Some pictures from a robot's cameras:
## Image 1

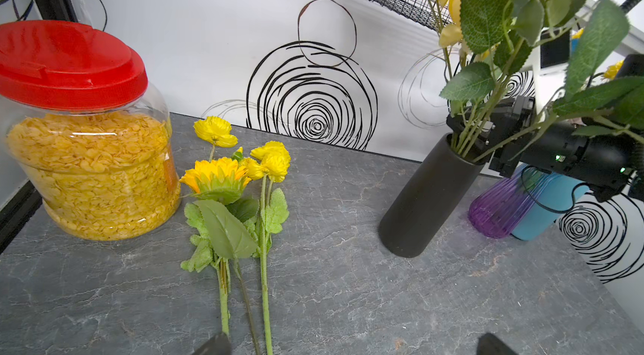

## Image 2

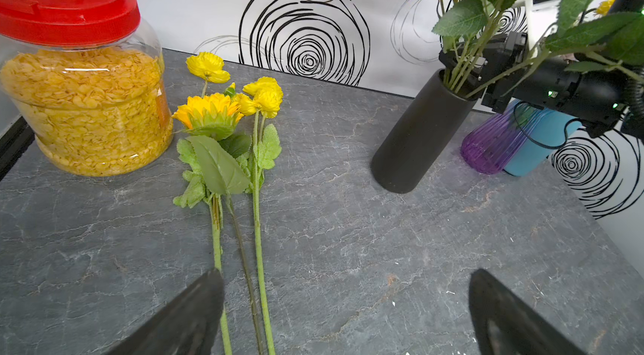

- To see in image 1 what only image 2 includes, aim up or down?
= down
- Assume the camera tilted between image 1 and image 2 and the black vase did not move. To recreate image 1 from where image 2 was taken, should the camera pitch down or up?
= up
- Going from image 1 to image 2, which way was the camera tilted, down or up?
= down
